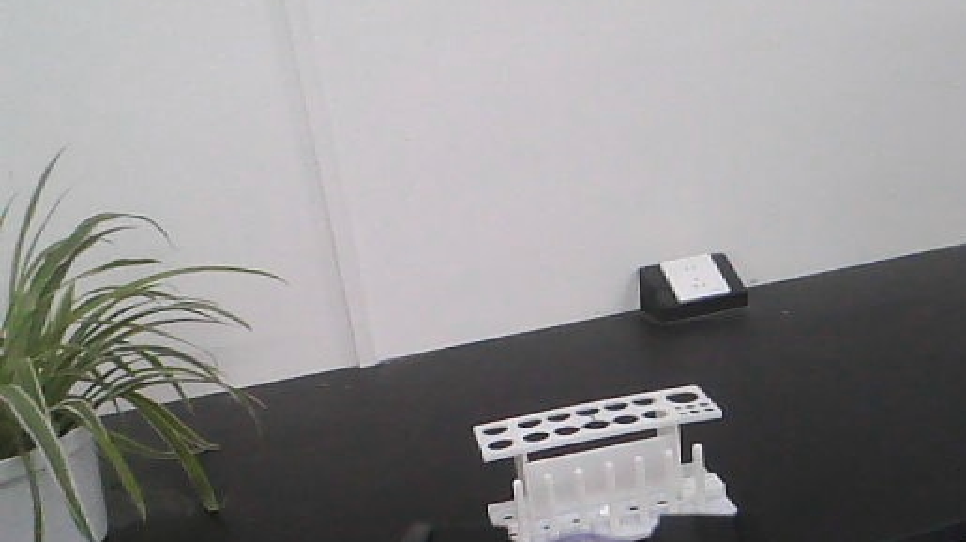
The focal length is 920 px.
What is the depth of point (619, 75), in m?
1.337
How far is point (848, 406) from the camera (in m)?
1.037
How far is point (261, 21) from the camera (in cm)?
116.7
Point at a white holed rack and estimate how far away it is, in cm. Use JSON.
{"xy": [614, 490], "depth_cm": 86.0}
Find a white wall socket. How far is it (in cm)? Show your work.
Pixel: (694, 278)
Edge pixels: (668, 283), (720, 272)
Size in pixels = sqrt((720 - 668)^2 + (283 - 272)^2) = 53 px
Actual size ≈ 8.3 cm
Depth = focal length * actual size / size in pixels = 920 * 8.3 / 53 = 144.1 cm
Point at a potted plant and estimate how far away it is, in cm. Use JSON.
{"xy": [94, 344], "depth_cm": 89.1}
